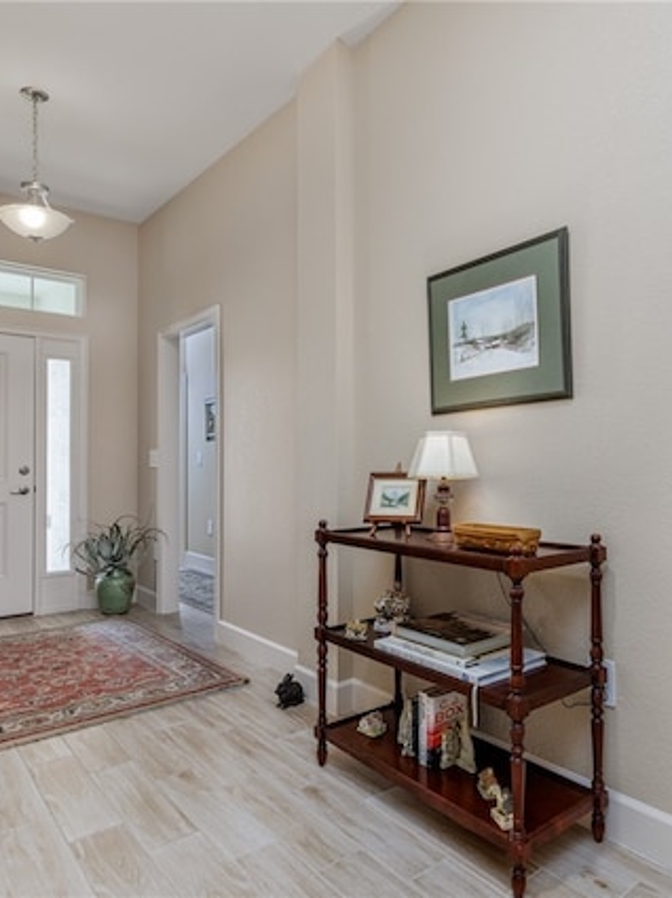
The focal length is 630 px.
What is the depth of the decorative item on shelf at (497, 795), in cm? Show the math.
Endpoints: (482, 769), (511, 830)
True size ≈ 19.1 cm
Size in pixels = √((511 - 482)² + (830 - 769)²) = 68 px
Depth = focal length × true size / size in pixels = 630 × 19.1 / 68 = 177.0 cm
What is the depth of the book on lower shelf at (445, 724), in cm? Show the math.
Endpoints: (442, 690), (442, 769)
True size ≈ 25.5 cm
Size in pixels = 769 - 690 = 79 px
Depth = focal length × true size / size in pixels = 630 × 25.5 / 79 = 203.4 cm
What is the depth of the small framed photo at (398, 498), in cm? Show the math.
Endpoints: (365, 498), (424, 498)
True size ≈ 21.6 cm
Size in pixels = 424 - 365 = 59 px
Depth = focal length × true size / size in pixels = 630 × 21.6 / 59 = 230.6 cm
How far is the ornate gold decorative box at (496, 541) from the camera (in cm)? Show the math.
Endpoints: (452, 534), (539, 543)
True size ≈ 24.0 cm
Size in pixels = √((539 - 452)² + (543 - 534)²) = 87 px
Depth = focal length × true size / size in pixels = 630 × 24.0 / 87 = 173.8 cm
